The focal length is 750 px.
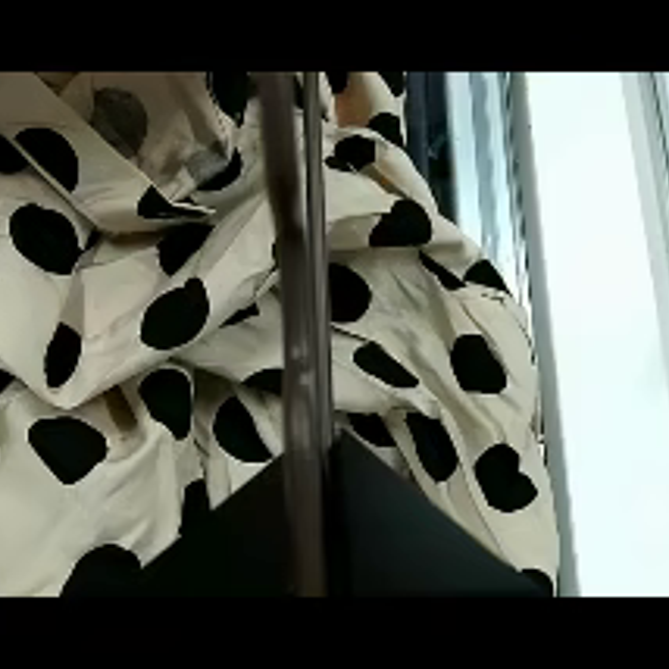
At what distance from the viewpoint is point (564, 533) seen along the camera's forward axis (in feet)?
1.053

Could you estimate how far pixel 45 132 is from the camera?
255mm

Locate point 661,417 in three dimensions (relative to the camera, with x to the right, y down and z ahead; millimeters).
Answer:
(149, 38, 347)

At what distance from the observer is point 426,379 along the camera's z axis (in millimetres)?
283

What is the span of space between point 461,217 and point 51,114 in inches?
7.80

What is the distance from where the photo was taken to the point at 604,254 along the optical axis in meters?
0.371

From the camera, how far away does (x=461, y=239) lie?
0.291 metres

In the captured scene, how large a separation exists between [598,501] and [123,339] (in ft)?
0.705

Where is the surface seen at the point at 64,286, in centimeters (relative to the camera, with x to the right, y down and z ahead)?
(-9.0, -1.6, 24.6)

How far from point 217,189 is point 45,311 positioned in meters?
0.078

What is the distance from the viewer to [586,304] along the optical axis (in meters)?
0.360

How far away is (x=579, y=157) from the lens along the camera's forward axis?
388 millimetres

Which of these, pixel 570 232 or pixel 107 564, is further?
pixel 570 232

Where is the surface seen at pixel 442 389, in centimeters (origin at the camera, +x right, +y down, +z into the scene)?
(4.0, 2.1, 28.3)

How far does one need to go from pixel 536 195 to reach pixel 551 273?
44mm

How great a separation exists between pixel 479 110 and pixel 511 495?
21.1cm

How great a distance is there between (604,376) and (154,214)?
215 mm

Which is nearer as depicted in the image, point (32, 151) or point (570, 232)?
point (32, 151)

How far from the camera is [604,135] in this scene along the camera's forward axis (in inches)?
15.58

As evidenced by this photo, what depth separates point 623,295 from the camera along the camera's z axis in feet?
1.197
